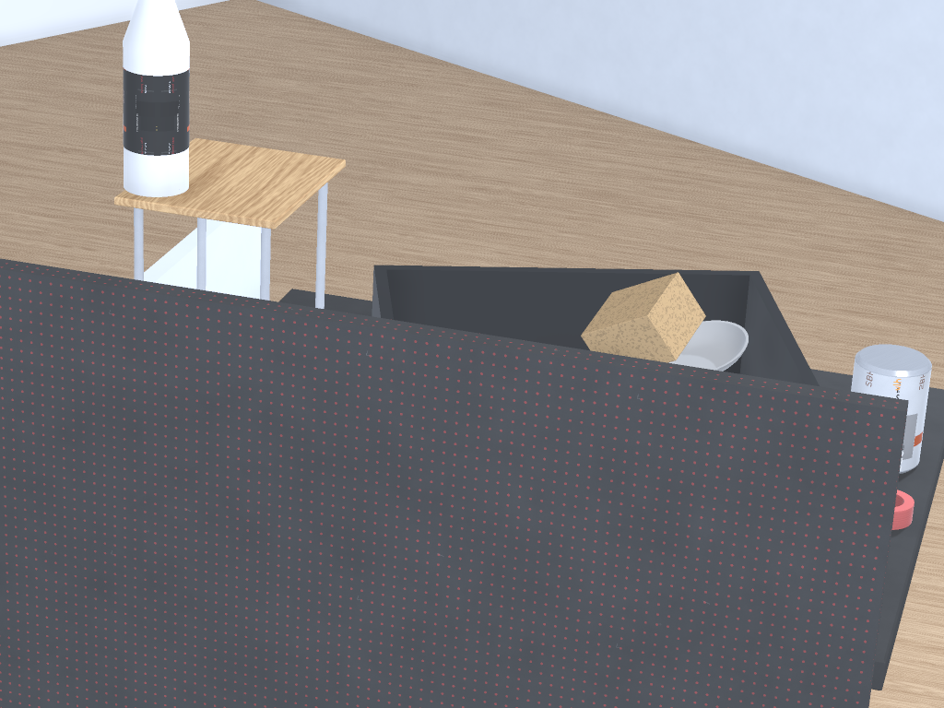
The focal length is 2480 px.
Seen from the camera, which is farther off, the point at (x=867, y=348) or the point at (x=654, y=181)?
It's the point at (x=654, y=181).
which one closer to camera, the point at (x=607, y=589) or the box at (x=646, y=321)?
The point at (x=607, y=589) is closer.
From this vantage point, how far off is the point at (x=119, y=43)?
It's 608 cm away.
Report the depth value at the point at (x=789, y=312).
About 466 cm.
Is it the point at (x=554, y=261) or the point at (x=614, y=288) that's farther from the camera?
The point at (x=554, y=261) is further.
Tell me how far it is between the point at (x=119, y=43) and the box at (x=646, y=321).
~393 cm
